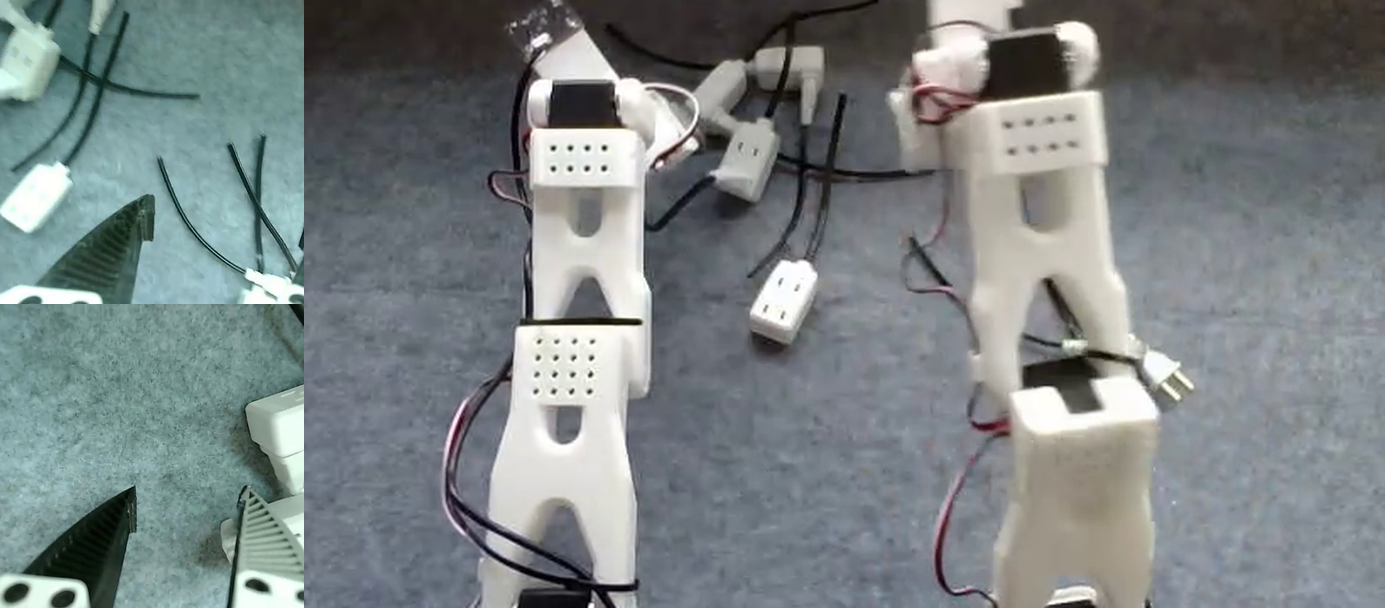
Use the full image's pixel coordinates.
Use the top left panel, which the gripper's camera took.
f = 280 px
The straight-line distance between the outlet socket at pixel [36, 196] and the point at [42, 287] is 161 millimeters.
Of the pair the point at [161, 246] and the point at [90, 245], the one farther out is the point at [161, 246].
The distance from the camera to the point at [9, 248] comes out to 251 millimeters.
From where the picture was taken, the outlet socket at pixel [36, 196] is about 228 millimeters away.
